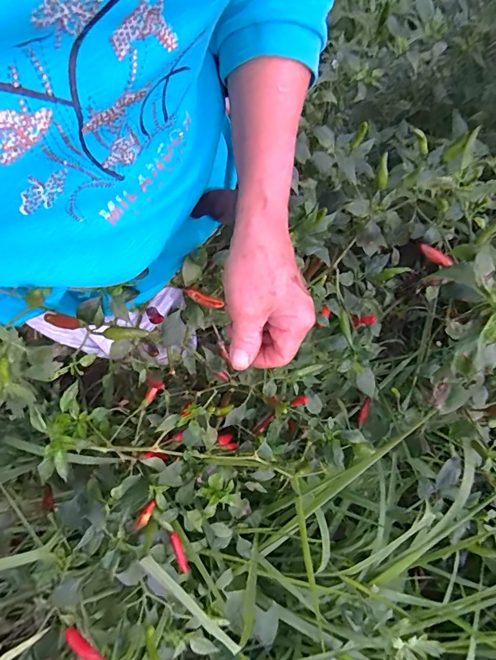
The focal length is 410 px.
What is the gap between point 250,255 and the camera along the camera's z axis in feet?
0.86

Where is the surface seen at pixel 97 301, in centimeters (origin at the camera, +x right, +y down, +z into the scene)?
(-12.2, -2.3, 33.8)

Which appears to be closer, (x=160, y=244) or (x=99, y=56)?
(x=99, y=56)

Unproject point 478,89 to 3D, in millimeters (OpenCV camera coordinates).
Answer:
(434, -454, 771)

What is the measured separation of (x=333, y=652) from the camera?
1.940ft

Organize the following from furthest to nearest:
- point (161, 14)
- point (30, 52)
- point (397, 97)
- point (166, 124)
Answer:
point (397, 97) > point (166, 124) > point (161, 14) > point (30, 52)

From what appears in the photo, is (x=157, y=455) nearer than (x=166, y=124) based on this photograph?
No

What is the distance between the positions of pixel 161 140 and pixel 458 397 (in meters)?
0.24

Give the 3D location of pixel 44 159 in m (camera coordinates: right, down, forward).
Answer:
(-0.095, -0.080, 0.195)

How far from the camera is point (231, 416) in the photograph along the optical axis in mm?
487

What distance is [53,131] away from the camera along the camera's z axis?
0.18 metres

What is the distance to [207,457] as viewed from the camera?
0.49 meters

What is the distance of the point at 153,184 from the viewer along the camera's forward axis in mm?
275

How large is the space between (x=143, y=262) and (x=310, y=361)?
0.790ft

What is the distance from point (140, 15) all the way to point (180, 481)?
0.42 metres

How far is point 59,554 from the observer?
44.6 centimetres

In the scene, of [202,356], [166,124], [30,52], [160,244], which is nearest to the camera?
[30,52]

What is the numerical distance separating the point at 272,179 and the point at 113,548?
0.38 m

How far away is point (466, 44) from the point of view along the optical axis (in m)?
0.69

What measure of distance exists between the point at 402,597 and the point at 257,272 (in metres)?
0.55

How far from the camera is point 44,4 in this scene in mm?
149

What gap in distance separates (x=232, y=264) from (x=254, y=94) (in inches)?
4.17

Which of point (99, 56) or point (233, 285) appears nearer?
point (99, 56)
